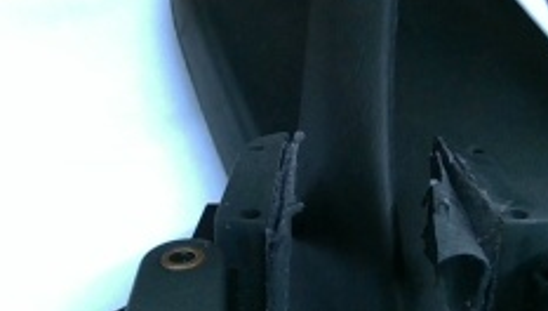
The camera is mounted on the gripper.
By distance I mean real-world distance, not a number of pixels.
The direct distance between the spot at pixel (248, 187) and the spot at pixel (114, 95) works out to 10.0 centimetres.
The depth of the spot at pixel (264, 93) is 15.9 centimetres.
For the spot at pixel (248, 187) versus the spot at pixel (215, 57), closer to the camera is the spot at pixel (248, 187).
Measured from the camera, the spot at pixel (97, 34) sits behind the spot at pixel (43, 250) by 4.7 centimetres.
